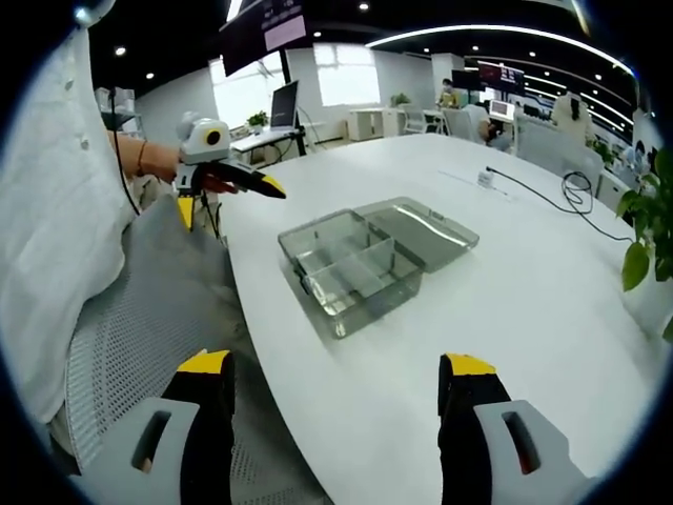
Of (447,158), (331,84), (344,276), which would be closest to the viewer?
(344,276)

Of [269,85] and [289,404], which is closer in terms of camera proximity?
[289,404]

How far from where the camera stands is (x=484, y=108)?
1.40m

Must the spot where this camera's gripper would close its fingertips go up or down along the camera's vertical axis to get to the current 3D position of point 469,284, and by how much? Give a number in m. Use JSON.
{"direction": "up", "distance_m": 0.027}

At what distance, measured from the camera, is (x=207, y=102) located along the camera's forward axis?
3.18 m

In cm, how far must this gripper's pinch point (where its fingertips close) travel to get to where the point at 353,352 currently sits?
8.6

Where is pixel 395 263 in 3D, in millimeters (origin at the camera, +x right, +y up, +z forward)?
(72, -8, 268)

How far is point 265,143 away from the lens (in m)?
0.80

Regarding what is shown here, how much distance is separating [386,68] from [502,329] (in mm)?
6452

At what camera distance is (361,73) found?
403.6 centimetres

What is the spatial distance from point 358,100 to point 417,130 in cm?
231.0

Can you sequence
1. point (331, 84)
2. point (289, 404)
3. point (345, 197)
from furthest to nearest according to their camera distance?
1. point (331, 84)
2. point (345, 197)
3. point (289, 404)

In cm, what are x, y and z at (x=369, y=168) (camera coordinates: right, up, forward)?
(9.6, 26.3, 62.3)

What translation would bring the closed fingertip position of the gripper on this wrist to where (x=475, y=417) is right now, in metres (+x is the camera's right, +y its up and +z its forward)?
(0.060, -0.012, -0.058)

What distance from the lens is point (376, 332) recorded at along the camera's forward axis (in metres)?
0.22

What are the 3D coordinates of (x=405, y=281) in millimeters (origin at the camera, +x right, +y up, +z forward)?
(67, -24, 213)

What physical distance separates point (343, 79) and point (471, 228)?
5534 millimetres

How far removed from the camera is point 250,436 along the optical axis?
0.12 metres

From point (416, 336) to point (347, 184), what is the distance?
427mm

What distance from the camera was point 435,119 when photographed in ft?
9.72

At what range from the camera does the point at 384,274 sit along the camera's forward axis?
27.7 centimetres

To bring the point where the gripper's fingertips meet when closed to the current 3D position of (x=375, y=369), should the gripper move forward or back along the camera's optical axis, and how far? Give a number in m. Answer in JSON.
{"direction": "forward", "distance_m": 0.062}

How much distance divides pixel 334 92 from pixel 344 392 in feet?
18.33

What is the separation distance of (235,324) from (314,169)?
56.4 cm

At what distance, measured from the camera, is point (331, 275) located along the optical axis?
0.23 meters

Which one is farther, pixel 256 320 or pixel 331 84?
pixel 331 84
